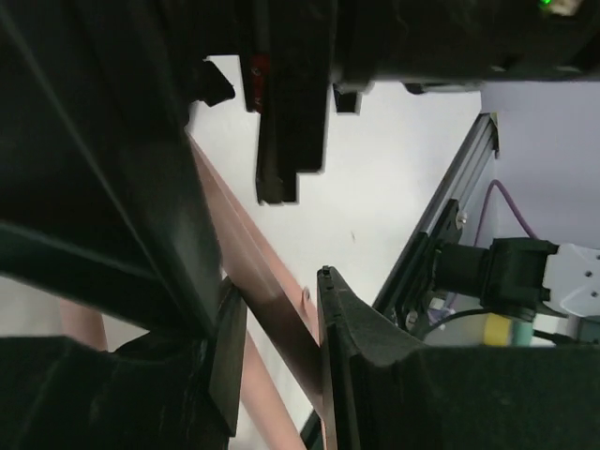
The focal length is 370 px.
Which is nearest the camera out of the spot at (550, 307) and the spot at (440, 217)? spot at (550, 307)
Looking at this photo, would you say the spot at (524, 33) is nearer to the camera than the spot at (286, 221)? yep
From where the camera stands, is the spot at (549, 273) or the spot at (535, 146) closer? spot at (549, 273)
